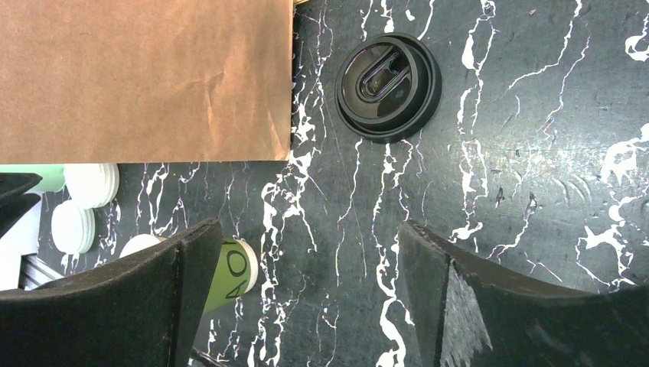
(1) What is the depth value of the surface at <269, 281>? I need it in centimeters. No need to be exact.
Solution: 35
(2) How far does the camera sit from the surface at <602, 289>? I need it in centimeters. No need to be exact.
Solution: 21
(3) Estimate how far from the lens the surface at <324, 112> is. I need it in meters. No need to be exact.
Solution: 0.32
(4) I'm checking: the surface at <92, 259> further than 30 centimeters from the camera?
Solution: yes
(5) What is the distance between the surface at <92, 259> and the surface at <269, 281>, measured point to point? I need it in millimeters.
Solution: 375
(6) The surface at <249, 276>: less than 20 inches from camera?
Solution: yes
